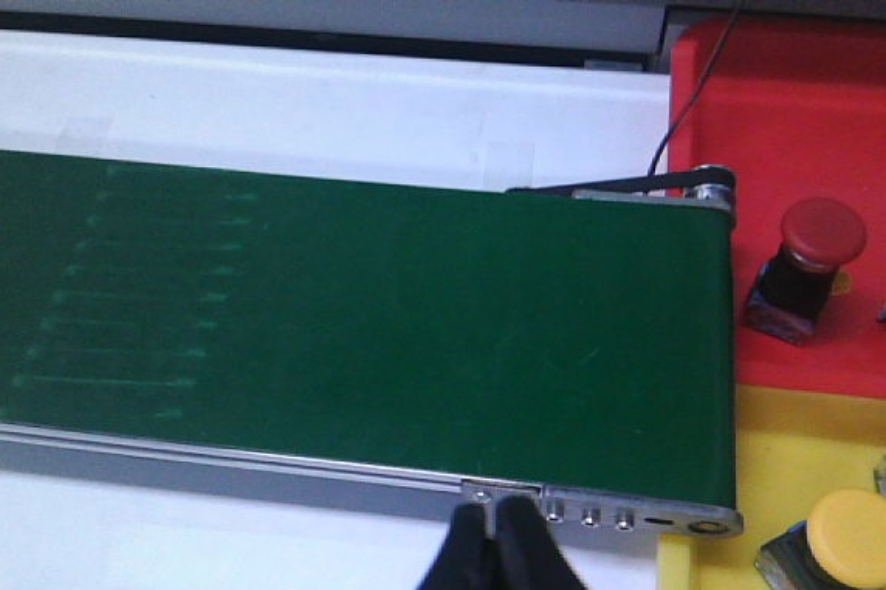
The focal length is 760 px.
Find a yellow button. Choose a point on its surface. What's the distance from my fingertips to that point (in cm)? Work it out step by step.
Where the fingertips would meet: pixel (502, 561), depth ≈ 11.7 cm
Yellow button: pixel (858, 535), depth ≈ 28.3 cm
Ahead = object depth - fingertip depth = 28.3 - 11.7 = 16.6 cm
Right of the fingertips ≈ 13.3 cm
Down from the fingertips ≈ 3.5 cm
Distance = sqrt(ahead^2 + right^2 + down^2) = sqrt(16.6^2 + 13.3^2 + 3.5^2) = 21.6 cm
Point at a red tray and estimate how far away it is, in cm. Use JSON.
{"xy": [866, 115], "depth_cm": 48.2}
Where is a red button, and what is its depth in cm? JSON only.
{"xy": [824, 233], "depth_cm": 34.7}
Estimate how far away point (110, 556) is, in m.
0.372
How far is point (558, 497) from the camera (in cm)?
30.3
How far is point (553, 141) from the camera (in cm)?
48.7
